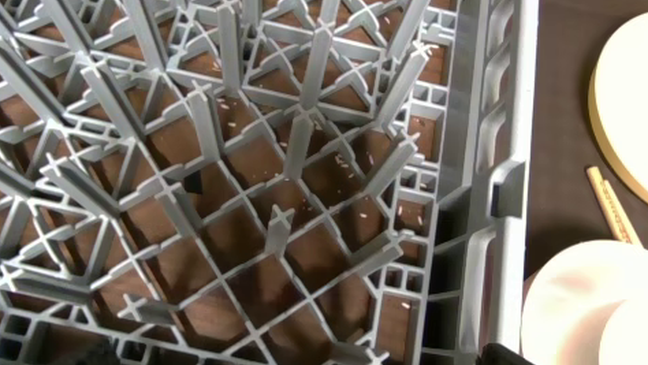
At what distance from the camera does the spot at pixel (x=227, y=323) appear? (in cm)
26.6 cm

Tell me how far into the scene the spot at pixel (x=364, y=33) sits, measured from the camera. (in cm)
34.2 cm

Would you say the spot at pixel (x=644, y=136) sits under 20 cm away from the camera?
No

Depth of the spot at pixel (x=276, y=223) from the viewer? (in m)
0.205 m

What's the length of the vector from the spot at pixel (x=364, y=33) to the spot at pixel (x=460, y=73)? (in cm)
7.7 cm

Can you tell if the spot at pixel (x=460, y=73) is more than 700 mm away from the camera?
No

